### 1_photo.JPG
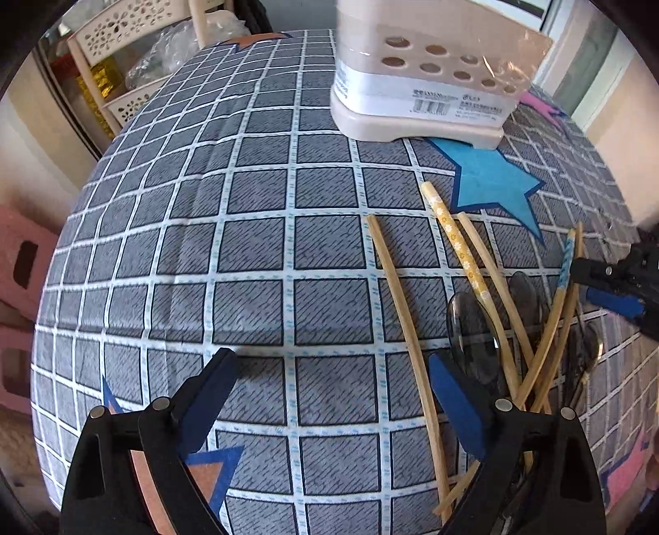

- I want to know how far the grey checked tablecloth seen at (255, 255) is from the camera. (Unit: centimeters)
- about 13.4 centimetres
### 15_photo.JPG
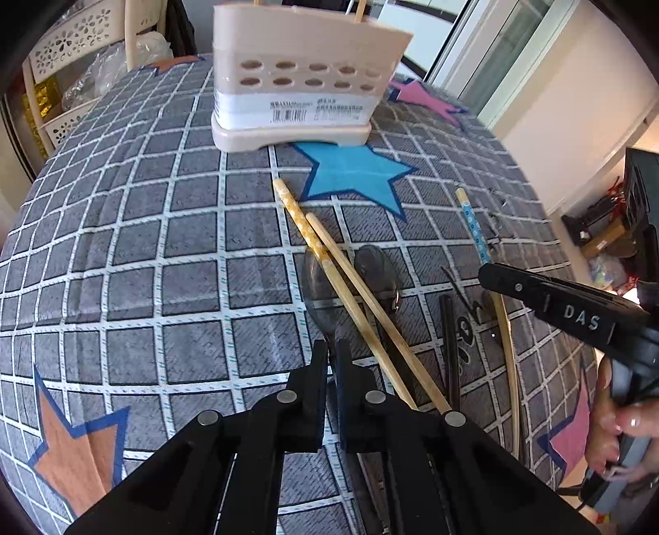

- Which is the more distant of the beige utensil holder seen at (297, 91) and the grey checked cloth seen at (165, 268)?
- the beige utensil holder
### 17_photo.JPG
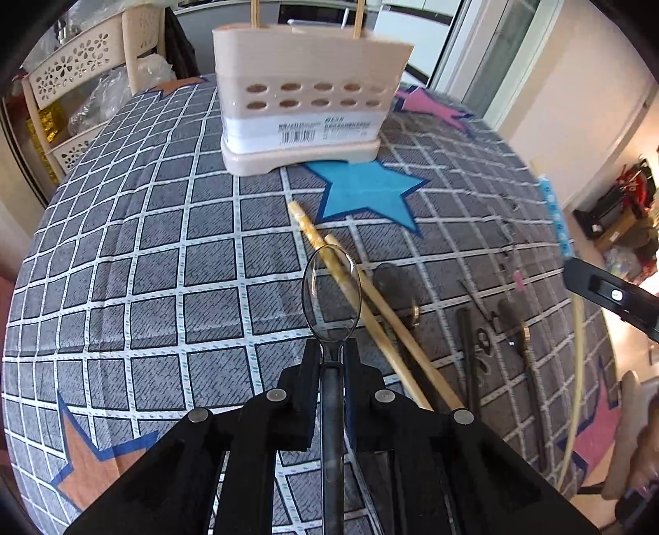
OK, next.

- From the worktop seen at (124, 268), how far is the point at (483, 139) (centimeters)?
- about 54.4 centimetres
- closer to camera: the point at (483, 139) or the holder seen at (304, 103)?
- the holder seen at (304, 103)
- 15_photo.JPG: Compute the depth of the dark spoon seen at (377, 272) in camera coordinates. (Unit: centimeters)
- about 17.2 centimetres
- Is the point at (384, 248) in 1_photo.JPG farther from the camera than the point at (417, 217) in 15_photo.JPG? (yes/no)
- no
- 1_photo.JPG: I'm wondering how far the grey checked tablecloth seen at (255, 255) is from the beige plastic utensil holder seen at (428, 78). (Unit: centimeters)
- about 15.7 centimetres
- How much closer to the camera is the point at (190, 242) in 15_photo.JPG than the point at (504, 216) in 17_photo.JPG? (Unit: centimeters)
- 9.6 centimetres
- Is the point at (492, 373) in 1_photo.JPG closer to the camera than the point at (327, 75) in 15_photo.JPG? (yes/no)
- yes
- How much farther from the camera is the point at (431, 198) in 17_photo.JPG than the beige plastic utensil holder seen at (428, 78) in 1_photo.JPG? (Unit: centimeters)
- 11.4 centimetres
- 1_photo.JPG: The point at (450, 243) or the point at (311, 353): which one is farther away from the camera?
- the point at (450, 243)
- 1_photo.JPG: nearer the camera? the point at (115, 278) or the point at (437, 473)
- the point at (437, 473)
